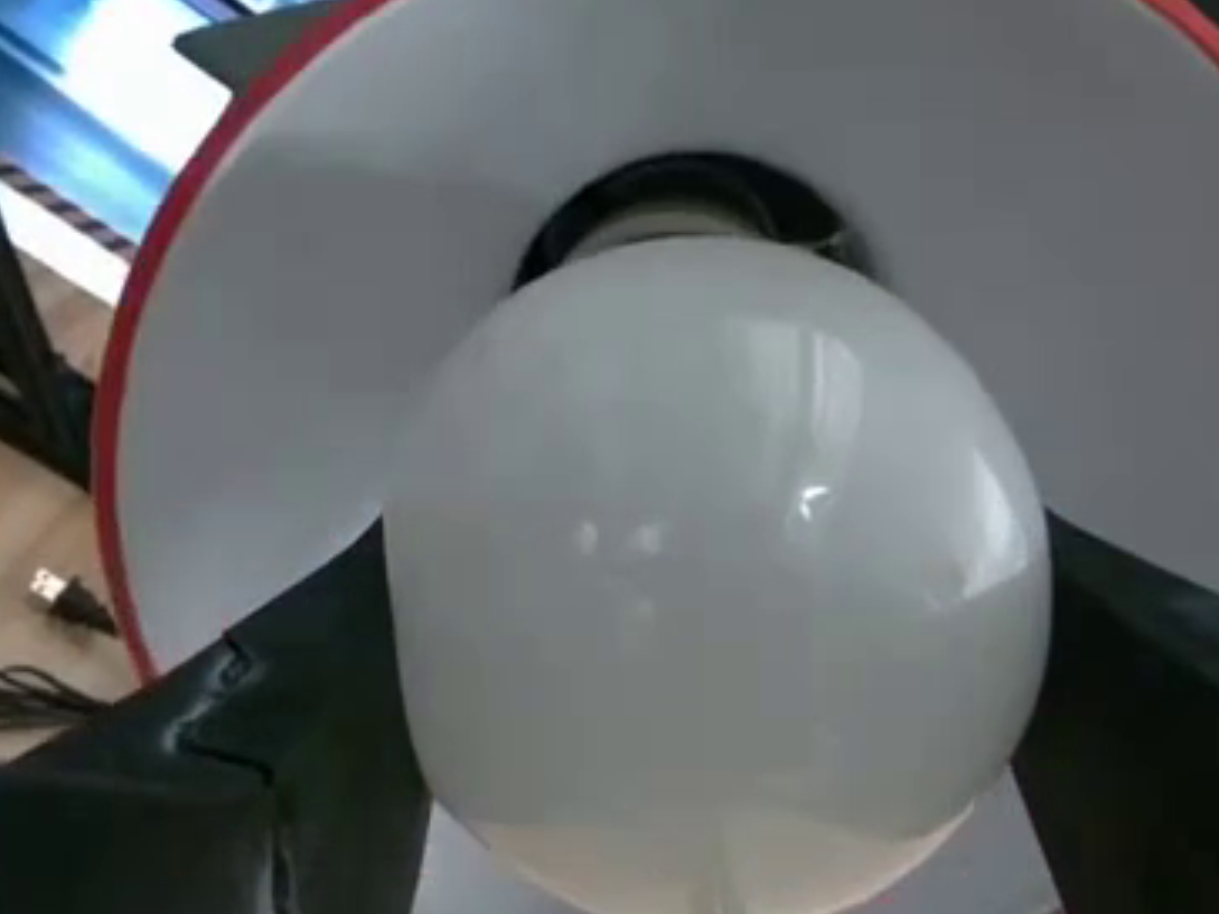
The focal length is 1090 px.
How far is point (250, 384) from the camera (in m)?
0.139
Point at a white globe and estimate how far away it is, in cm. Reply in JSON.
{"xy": [720, 586], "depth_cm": 7.6}
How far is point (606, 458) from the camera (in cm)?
7.8
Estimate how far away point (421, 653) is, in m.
0.080
